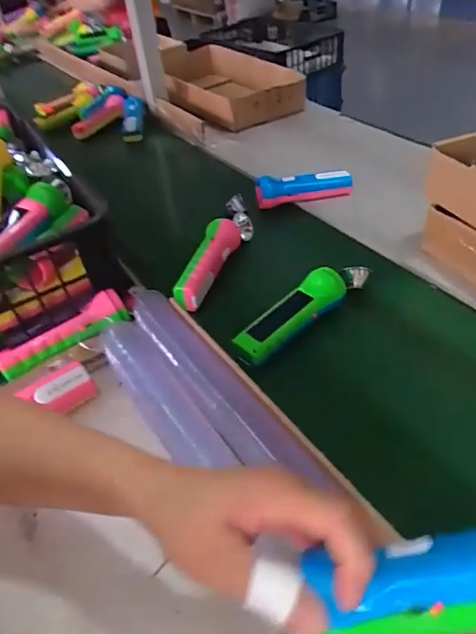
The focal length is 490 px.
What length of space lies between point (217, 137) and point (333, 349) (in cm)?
60.0

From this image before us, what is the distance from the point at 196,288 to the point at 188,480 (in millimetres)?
403

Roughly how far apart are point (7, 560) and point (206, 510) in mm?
282

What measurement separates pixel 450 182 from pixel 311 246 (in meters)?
0.23

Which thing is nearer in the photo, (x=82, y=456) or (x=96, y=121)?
(x=82, y=456)

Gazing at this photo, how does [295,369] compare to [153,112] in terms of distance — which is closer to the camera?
[295,369]

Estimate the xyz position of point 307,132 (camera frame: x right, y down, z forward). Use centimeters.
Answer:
(15.3, -40.9, 108.8)

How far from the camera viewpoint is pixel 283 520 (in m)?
0.23

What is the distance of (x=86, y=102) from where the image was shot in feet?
4.05

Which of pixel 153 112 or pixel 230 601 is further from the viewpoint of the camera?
pixel 153 112

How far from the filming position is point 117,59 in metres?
1.60

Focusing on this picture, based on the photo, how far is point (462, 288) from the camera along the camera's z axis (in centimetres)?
63.3

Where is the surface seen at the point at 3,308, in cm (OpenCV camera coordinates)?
(-28.1, -1.0, 58.6)

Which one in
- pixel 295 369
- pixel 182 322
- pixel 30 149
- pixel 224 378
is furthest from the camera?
pixel 30 149

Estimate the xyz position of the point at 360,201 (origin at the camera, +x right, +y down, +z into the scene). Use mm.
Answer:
(205, -194, 819)

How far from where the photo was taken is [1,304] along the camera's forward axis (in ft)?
1.92

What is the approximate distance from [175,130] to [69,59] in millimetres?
794

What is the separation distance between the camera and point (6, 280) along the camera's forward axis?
574 millimetres

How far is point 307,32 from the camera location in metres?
2.40

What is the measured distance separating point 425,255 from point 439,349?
5.40 inches

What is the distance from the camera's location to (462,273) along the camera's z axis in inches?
24.93

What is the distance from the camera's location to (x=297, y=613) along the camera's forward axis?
0.22 m

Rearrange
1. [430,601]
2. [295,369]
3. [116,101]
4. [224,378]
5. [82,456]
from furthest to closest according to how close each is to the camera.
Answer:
[116,101] > [295,369] > [224,378] > [82,456] > [430,601]
